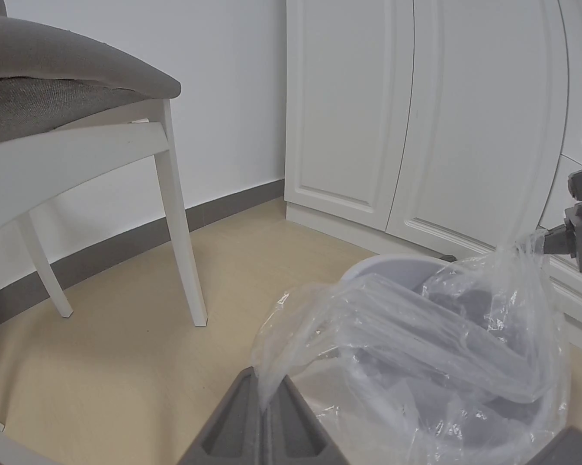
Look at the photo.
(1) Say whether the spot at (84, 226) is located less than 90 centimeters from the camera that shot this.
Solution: yes
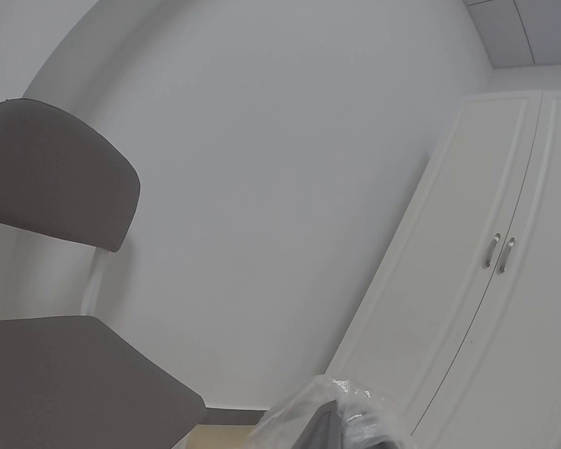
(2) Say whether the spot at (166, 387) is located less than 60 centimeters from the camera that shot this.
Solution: yes
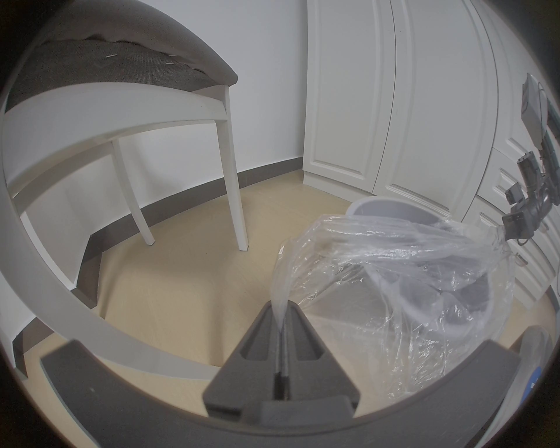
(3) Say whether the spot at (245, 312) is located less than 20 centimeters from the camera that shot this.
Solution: no
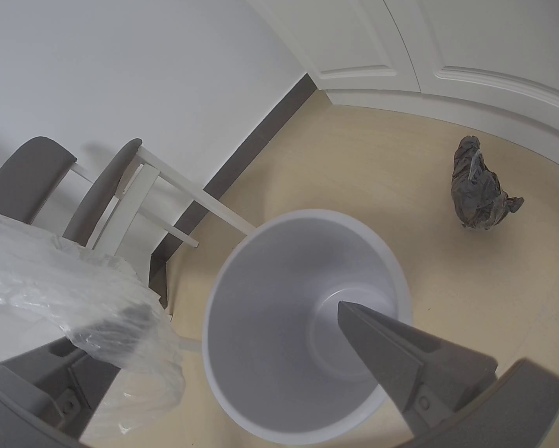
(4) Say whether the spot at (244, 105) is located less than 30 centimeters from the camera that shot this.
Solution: no
